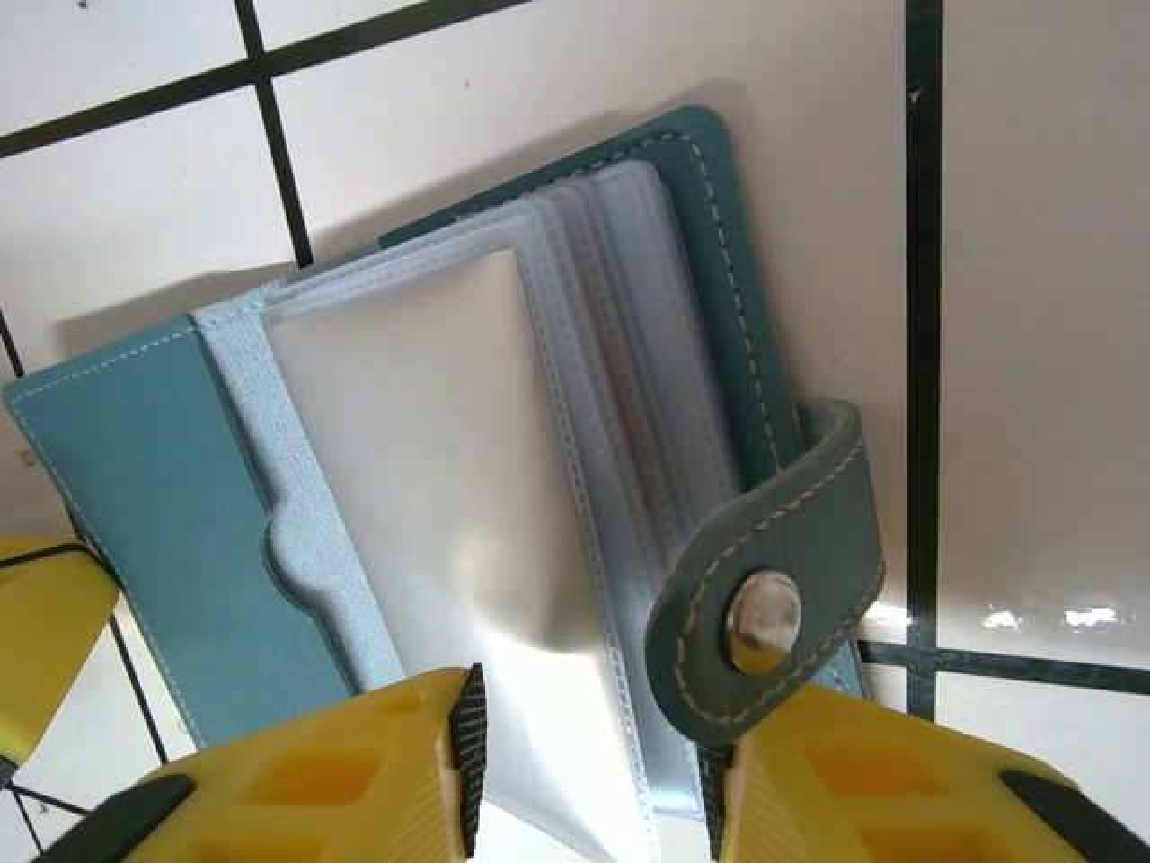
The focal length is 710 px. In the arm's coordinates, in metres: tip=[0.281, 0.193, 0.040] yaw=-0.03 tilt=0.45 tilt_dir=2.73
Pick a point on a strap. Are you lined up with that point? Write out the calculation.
Strap: at (773, 603)
Spot straight below the gripper: (615, 663)
Offset right in the picture ≈ 0.024 m
Offset up in the picture ≈ 0.025 m
Picture right, in the arm's axes = (cos(yaw), sin(yaw)) = (cos(-0.03), sin(-0.03)) = (1.000, -0.030)
Picture up, in the arm's axes = (-sin(yaw), cos(yaw)) = (0.030, 1.000)
Move = offset right · picture right + offset up · picture up = 0.024 · (1.000, -0.030) + 0.025 · (0.030, 1.000) = (0.025, 0.024) m
Target = tip + move = (0.281, 0.193) + (0.025, 0.024) = (0.306, 0.217) m
Distance to move = √(0.025² + 0.024²) = 0.035 m
Lined up (within 0.02 m)? 0.035 ≥ 0.02, so no
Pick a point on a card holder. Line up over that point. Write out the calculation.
Card holder: at (451, 468)
Spot straight below the gripper: (615, 663)
Offset right in the picture ≈ -0.026 m
Offset up in the picture ≈ 0.026 m
Picture right, in the arm's axes = (cos(yaw), sin(yaw)) = (cos(-0.03), sin(-0.03)) = (1.000, -0.030)
Picture up, in the arm's axes = (-sin(yaw), cos(yaw)) = (0.030, 1.000)
Move = offset right · picture right + offset up · picture up = -0.026 · (1.000, -0.030) + 0.026 · (0.030, 1.000) = (-0.025, 0.027) m
Target = tip + move = (0.281, 0.193) + (-0.025, 0.027) = (0.256, 0.220) m
Distance to move = √((-0.025)² + 0.027²) = 0.037 m
Lined up before the move (within 0.02 m)? 0.037 ≥ 0.02, so no
